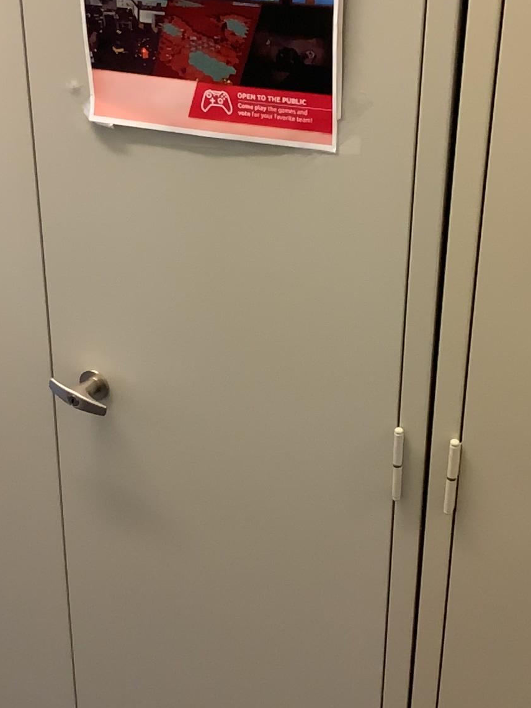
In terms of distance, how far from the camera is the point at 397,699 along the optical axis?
1261 mm

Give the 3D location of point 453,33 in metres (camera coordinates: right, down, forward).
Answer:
(0.17, -0.30, 0.90)

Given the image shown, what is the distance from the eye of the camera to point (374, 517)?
1169 millimetres

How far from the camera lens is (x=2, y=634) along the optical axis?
61.8 inches

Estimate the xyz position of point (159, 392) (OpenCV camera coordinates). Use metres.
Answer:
(-0.13, 0.05, 1.23)

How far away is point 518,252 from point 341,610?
1.72 feet

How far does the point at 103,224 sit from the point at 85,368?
20 centimetres

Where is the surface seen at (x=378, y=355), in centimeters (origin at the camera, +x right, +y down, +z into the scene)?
(12, 0, 108)

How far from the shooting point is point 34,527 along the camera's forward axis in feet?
4.72

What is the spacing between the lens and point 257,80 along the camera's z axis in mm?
998

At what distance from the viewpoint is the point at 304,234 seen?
1.06 metres

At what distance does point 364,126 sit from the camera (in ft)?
3.20

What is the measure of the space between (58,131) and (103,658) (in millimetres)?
768

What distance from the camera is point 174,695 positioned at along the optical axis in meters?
1.44

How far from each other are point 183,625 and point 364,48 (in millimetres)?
819

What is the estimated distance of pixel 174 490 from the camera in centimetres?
129
